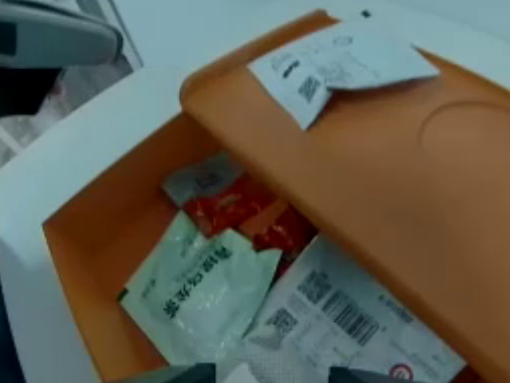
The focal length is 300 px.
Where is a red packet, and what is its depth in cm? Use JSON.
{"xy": [226, 206], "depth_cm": 20.2}
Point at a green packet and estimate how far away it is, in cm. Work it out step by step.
Location: (204, 283)
Edge pixels: (162, 356), (225, 230)
Size in the image = √((225 - 162)² + (356 - 230)²) = 141 px
True size ≈ 8.6 cm
Distance = focal length × true size / size in the image = 300 × 8.6 / 141 = 18.3 cm
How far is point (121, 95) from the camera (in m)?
0.349
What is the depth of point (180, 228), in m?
0.198
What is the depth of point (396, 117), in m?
0.150
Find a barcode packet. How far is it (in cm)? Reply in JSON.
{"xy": [355, 313], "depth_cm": 15.1}
